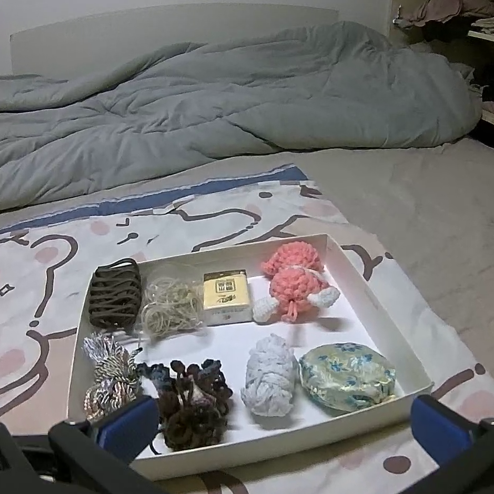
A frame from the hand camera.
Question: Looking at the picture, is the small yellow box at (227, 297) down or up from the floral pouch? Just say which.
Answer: up

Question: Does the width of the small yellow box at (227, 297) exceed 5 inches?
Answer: no

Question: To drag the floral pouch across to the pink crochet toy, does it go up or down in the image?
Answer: up

